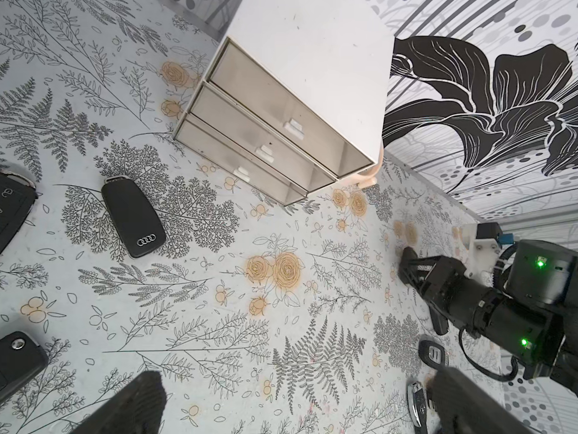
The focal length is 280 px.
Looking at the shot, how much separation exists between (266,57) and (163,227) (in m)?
0.176

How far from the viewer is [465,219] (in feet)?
2.211

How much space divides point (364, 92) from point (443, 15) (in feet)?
0.581

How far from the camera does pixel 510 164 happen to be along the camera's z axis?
565mm

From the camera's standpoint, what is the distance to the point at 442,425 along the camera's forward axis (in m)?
0.088

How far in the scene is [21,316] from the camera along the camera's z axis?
8.26 inches

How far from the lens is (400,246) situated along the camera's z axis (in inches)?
19.58

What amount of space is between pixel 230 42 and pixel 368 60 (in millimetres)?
151

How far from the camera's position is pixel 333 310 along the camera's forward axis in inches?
15.05

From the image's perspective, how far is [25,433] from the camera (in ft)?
0.654

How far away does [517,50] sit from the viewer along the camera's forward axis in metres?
0.358

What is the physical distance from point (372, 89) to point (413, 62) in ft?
0.573

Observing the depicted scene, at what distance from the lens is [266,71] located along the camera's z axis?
0.651ft

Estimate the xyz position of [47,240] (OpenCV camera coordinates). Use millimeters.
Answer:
(-192, 18, 227)

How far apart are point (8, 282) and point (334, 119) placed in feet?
0.894

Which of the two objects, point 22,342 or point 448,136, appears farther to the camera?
point 448,136

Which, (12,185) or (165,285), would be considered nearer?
(12,185)

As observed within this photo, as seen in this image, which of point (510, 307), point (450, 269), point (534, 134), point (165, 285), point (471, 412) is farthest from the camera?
point (534, 134)

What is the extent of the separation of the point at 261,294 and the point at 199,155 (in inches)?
6.40

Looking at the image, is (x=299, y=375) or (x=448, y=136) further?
(x=448, y=136)

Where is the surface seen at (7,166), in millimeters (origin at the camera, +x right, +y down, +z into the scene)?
(-218, -37, 222)

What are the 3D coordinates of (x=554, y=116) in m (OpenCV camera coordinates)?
(0.424, -0.150, 0.443)

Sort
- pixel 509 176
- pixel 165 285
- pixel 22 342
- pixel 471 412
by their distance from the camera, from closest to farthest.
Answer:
pixel 471 412 < pixel 22 342 < pixel 165 285 < pixel 509 176
